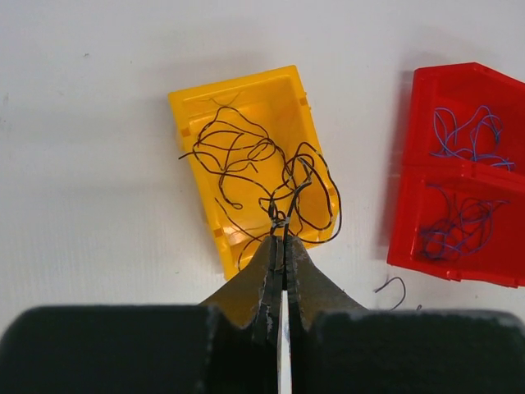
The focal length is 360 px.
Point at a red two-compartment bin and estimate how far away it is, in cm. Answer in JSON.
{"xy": [469, 223], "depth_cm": 48.0}
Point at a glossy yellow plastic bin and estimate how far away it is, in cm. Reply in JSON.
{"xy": [266, 94], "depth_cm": 34.8}
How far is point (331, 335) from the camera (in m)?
0.033
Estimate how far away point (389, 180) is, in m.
0.447
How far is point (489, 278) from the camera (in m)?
0.398
